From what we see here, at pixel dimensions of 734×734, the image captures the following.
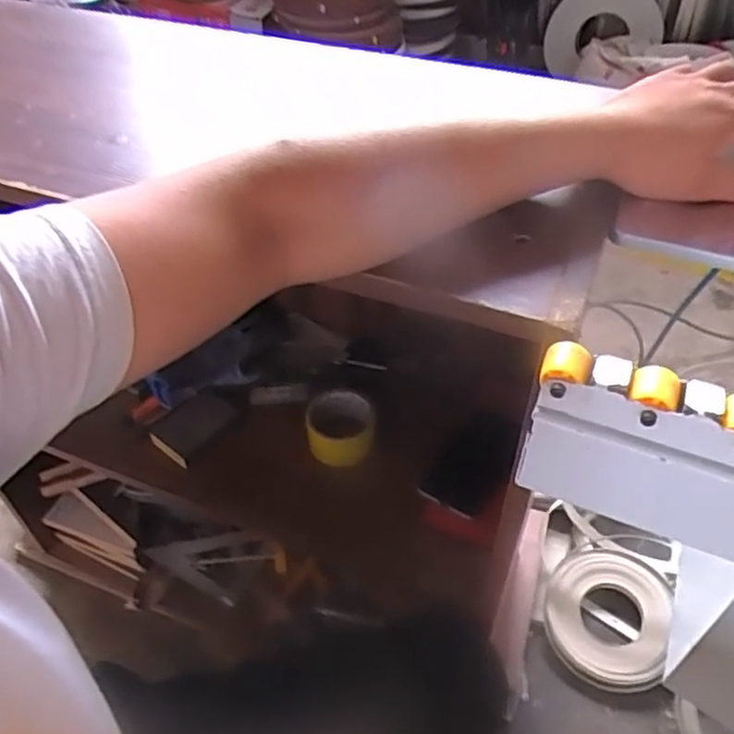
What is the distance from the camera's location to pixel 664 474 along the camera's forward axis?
384 millimetres

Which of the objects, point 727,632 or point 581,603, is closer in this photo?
point 727,632

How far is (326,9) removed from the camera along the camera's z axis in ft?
7.49

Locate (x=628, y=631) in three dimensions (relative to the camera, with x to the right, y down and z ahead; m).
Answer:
(0.460, 0.467, 1.177)

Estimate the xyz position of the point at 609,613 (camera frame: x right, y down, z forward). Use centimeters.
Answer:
(43.7, 44.4, 120.5)

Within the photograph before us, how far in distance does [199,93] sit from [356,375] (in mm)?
427

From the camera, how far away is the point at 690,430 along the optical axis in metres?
0.36

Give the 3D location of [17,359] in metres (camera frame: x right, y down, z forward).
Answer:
(-0.155, -0.003, 0.297)

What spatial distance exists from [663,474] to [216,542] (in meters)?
0.97

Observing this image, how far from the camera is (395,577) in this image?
2.530ft

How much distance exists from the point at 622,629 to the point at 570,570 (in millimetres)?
127

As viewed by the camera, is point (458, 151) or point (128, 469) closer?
point (458, 151)

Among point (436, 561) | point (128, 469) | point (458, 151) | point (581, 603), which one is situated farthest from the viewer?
point (581, 603)

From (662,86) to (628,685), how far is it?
98.7 centimetres

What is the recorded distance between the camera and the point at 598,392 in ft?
1.24

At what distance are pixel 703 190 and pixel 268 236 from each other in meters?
0.32

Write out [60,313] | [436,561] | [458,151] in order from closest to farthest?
[60,313] → [458,151] → [436,561]

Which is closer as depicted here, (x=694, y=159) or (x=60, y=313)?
(x=60, y=313)

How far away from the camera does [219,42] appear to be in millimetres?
790

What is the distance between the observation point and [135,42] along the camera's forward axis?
83.1 cm

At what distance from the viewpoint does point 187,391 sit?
90.2 cm

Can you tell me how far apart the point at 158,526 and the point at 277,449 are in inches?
19.63

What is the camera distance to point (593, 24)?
99.32 inches
